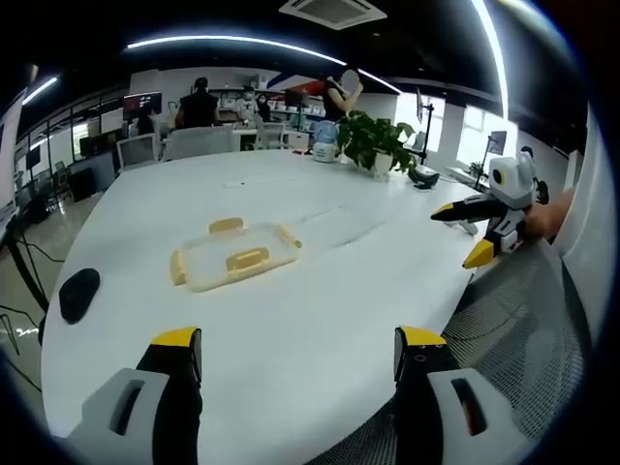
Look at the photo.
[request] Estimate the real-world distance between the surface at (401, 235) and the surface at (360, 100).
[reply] 7.493 m
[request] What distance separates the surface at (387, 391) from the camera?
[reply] 0.143 m
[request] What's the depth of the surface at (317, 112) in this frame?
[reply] 4.971 m
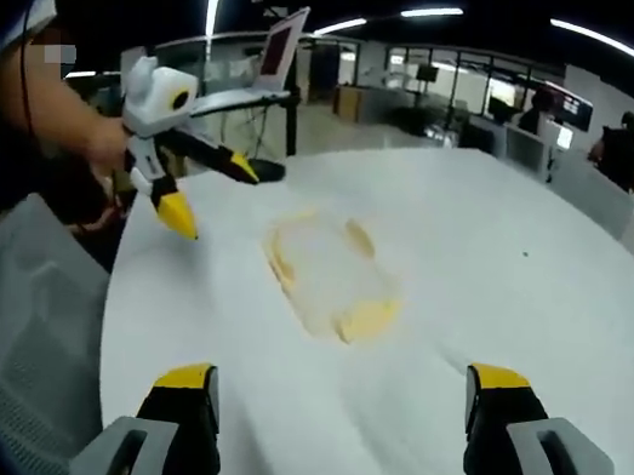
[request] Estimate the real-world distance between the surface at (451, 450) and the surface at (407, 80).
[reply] 6.149 m
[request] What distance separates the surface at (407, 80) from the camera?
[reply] 4.687 m
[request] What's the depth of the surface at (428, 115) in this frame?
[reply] 4.450 m
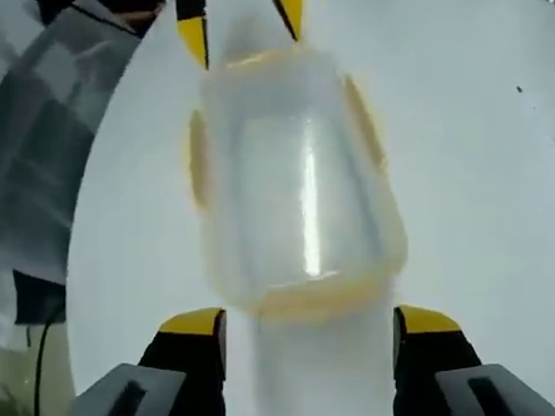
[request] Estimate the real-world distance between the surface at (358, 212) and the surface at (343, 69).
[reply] 0.169 m
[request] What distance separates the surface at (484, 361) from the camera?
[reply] 0.145 m
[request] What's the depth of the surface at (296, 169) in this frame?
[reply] 0.232 m
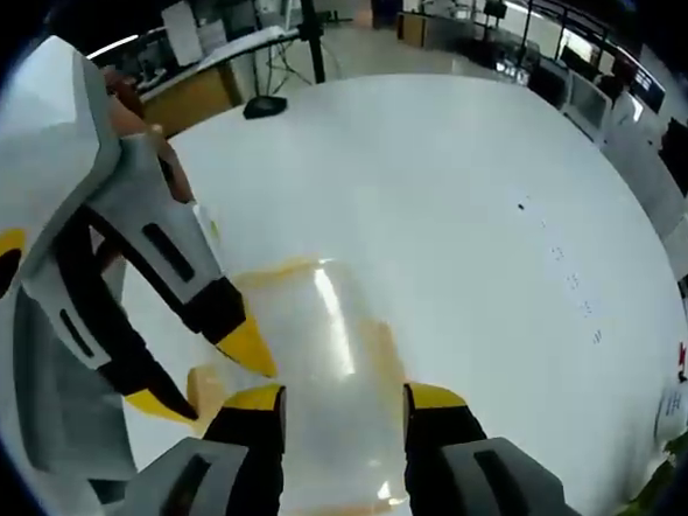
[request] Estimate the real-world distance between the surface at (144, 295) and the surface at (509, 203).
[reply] 0.514 m
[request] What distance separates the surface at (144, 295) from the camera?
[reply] 0.251 m
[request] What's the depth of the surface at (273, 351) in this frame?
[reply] 0.212 m
